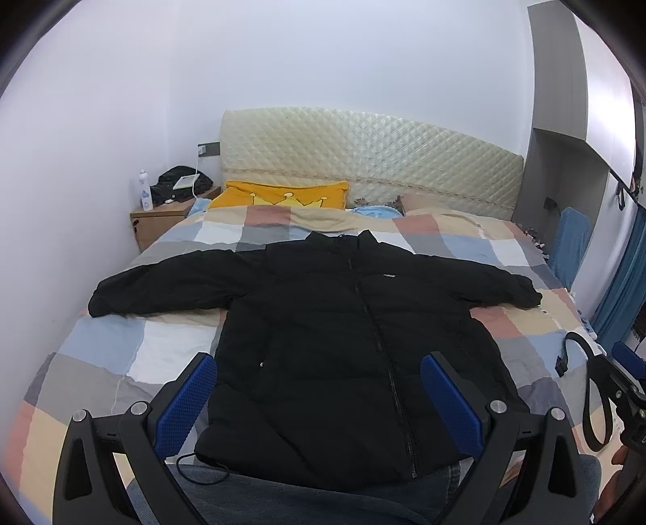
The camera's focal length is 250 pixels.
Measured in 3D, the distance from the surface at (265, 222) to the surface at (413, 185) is 78 cm.
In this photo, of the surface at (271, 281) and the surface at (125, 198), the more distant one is the surface at (125, 198).
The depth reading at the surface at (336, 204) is 104 cm.
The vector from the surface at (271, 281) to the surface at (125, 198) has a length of 111 cm.
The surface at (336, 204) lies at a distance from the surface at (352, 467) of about 98 cm.
